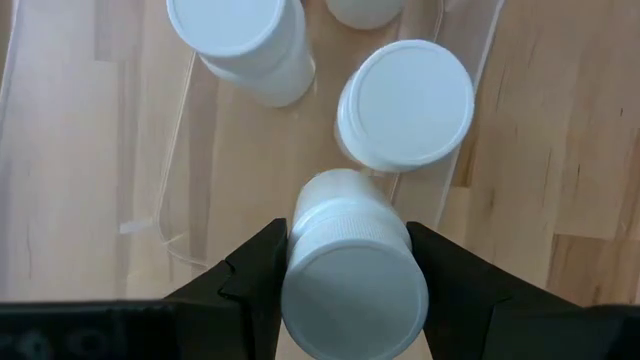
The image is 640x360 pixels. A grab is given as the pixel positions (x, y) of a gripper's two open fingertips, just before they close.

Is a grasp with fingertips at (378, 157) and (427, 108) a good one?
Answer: No

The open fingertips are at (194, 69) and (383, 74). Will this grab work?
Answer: No

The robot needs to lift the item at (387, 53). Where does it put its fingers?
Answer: [[343, 60], [443, 177]]

